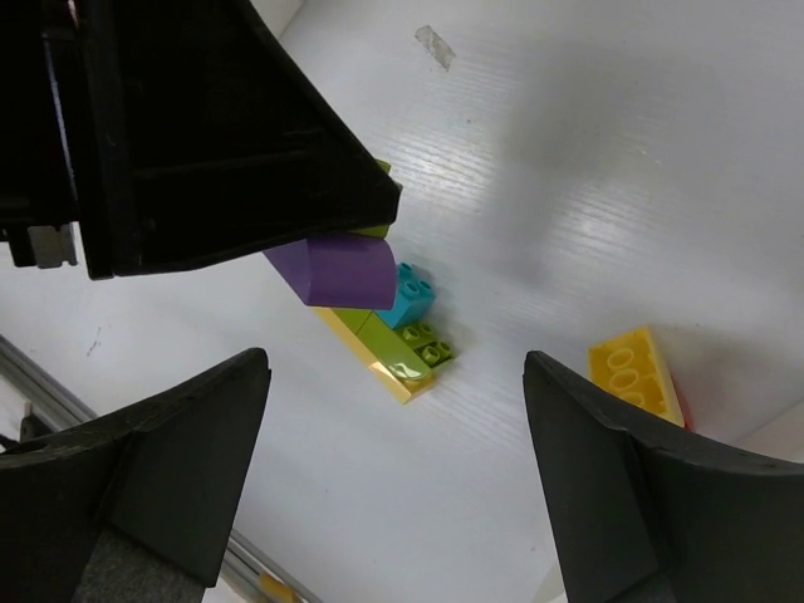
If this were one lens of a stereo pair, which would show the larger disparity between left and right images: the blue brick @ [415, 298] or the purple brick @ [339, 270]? the purple brick
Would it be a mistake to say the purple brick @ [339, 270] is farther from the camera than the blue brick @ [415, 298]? yes
